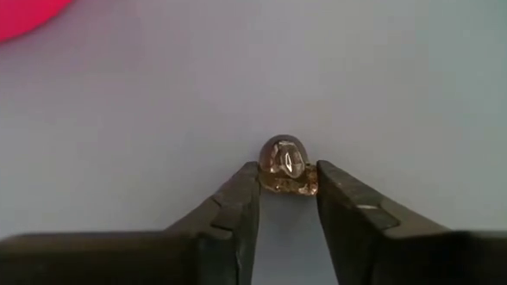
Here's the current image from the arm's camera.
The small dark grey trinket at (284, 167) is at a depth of 9.9 cm.
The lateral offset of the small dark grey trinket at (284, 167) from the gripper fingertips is 0.3 cm left.
